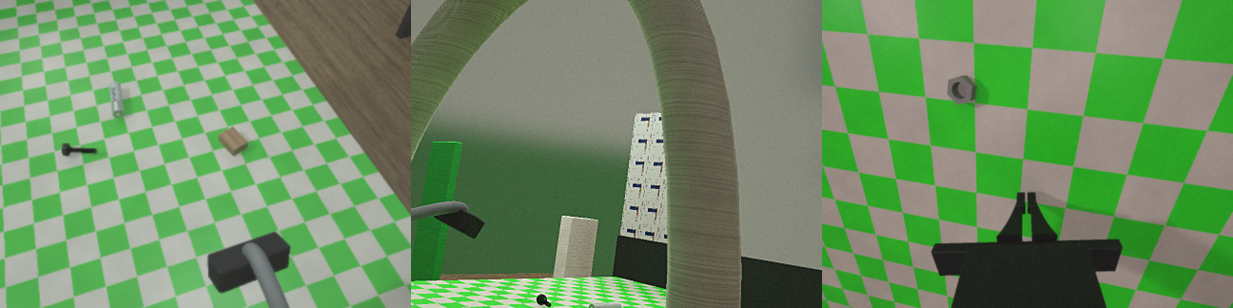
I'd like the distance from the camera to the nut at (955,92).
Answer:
13.8 cm
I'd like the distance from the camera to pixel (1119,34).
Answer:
11.5 cm
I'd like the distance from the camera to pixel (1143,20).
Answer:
11.0 cm
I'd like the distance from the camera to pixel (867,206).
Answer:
20.2 cm
